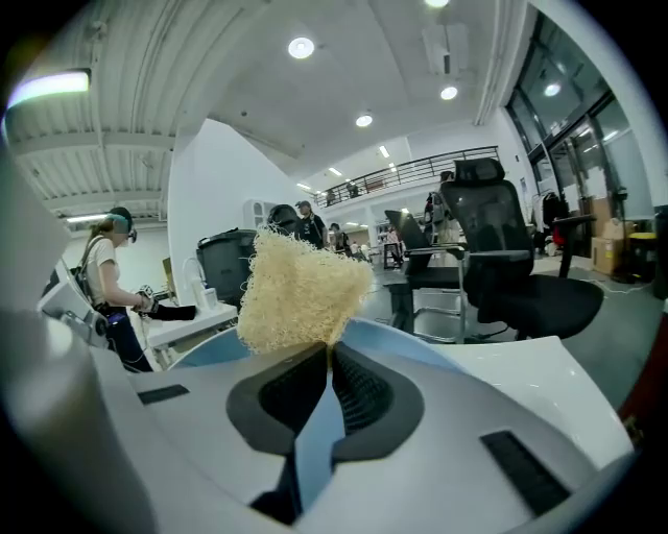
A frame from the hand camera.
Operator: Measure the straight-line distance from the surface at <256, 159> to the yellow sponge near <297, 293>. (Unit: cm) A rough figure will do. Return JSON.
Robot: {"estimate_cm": 375}
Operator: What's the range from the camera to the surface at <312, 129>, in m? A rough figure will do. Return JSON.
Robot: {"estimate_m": 4.41}
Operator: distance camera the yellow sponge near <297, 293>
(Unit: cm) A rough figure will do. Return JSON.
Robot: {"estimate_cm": 11}
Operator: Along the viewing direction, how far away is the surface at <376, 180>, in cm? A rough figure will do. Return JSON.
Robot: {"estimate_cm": 509}
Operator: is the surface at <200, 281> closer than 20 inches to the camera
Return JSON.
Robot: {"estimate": false}
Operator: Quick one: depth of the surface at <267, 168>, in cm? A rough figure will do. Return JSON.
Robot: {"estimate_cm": 294}
